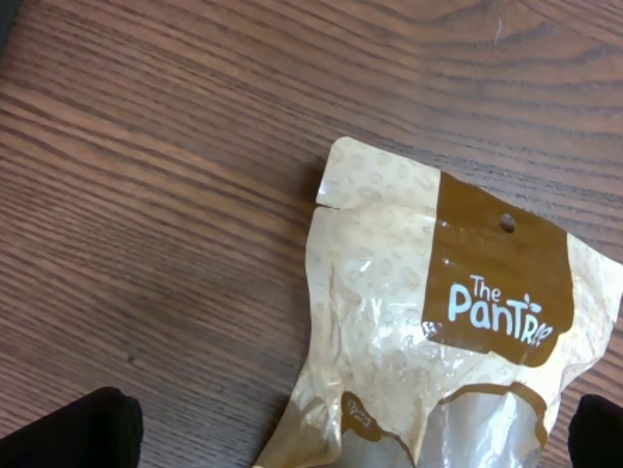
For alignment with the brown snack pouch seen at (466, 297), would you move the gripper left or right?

right

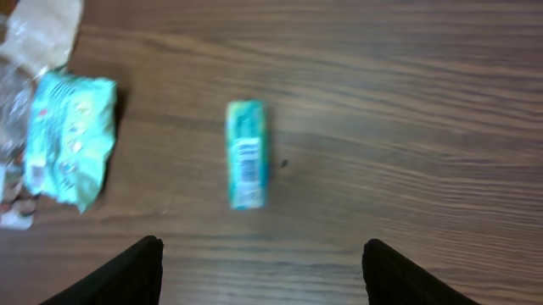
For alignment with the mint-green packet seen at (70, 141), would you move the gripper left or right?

left

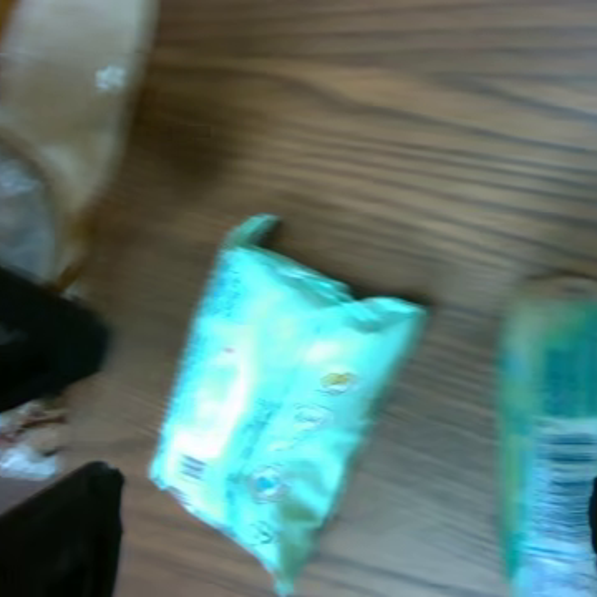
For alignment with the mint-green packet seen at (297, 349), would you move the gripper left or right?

left

